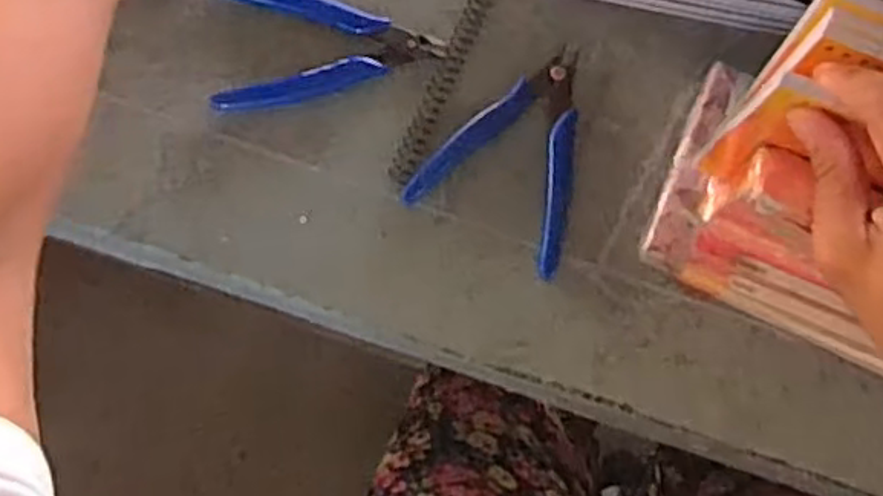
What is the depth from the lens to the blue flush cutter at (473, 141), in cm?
48.4
